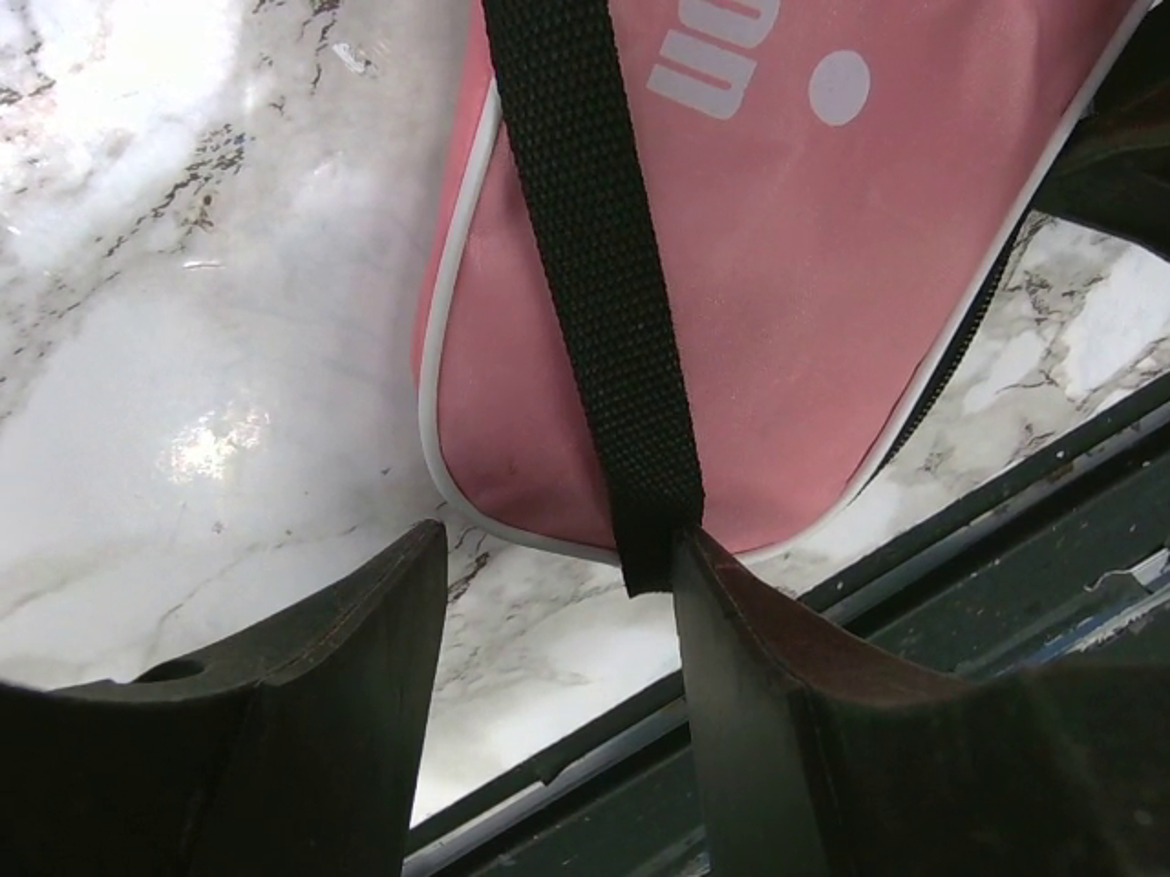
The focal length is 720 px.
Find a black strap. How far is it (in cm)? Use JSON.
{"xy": [554, 53], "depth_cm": 10.6}
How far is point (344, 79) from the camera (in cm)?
12.0
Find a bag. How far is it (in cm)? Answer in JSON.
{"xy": [834, 163], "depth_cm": 11.9}
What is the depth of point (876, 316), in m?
0.14
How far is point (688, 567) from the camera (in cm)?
12.0
